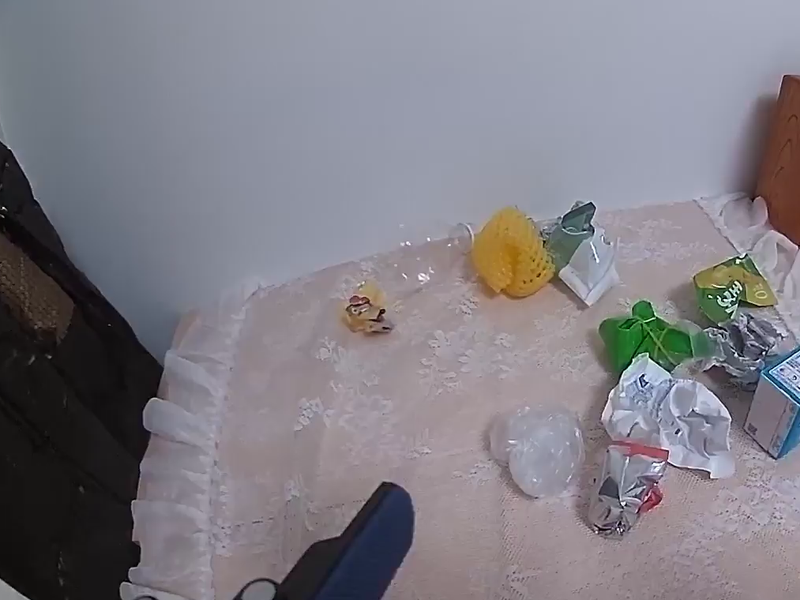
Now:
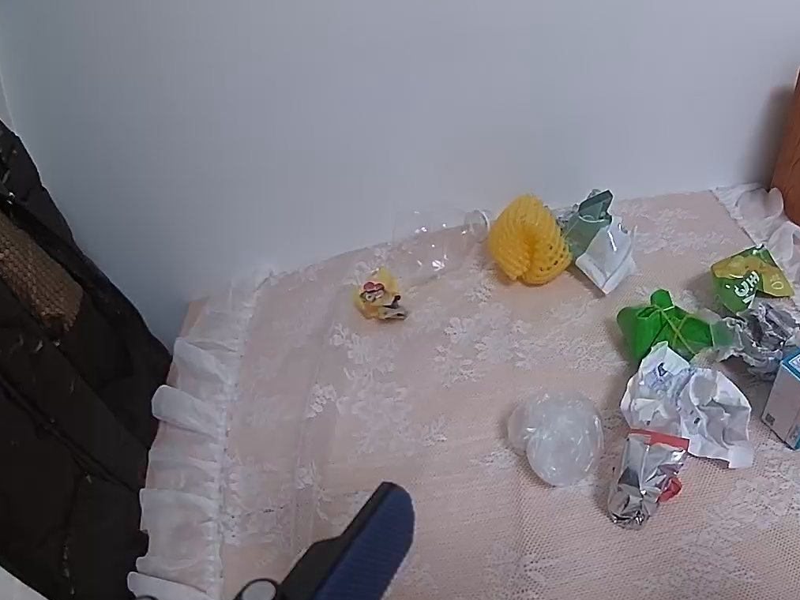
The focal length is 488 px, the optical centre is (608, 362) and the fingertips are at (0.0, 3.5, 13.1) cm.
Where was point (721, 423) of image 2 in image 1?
[702, 433]
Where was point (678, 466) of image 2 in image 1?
[658, 476]
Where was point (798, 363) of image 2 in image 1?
[779, 373]
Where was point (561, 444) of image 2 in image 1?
[542, 456]
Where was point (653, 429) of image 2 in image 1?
[633, 440]
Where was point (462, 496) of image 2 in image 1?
[446, 508]
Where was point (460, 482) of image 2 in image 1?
[444, 494]
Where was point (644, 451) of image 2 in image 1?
[624, 463]
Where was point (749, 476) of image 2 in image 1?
[731, 486]
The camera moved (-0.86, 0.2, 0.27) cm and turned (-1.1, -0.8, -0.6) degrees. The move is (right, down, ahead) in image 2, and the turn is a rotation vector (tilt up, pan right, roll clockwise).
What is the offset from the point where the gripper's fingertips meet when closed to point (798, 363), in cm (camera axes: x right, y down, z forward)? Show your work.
In image 1: (779, 373)
Lens distortion: too large to triangulate
Depth by eye ≈ 31.9 cm
Right of the camera ≈ 13.2 cm
Down from the camera ≈ 0.1 cm
From the fingertips = (right, down, depth) - fingertips = (13.2, 0.1, 31.9) - (0.0, 3.5, 13.1) = (13.2, -3.4, 18.8) cm
Would closing now pinch that exact spot? no
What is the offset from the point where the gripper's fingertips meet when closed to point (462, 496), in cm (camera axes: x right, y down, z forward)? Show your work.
In image 1: (446, 508)
Lens distortion: small
With the camera's turn undone = (446, 508) rotated by (1.1, 0.8, 0.6) degrees = (453, 496)
Disparity in x = 453 - 462 = -9 px, too small to triangulate
Depth by eye ≈ 31.3 cm
Right of the camera ≈ -9.9 cm
Down from the camera ≈ 9.1 cm
From the fingertips = (right, down, depth) - fingertips = (-9.9, 9.1, 31.3) - (0.0, 3.5, 13.1) = (-9.9, 5.6, 18.2) cm
Would closing now pinch that exact spot? no
